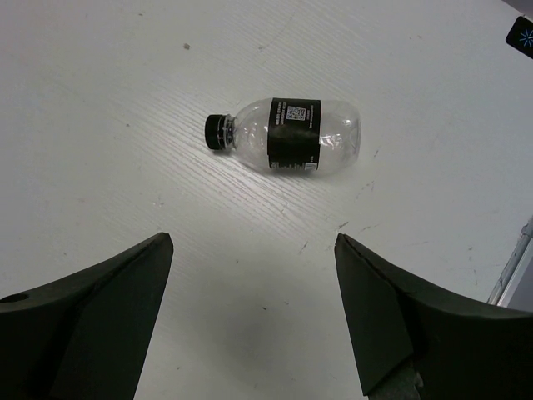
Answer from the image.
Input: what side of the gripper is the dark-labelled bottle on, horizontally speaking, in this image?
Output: Right
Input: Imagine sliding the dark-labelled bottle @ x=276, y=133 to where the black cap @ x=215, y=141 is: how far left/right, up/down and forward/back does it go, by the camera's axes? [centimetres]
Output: 5.5 cm to the left; 0.1 cm down; 2.8 cm forward
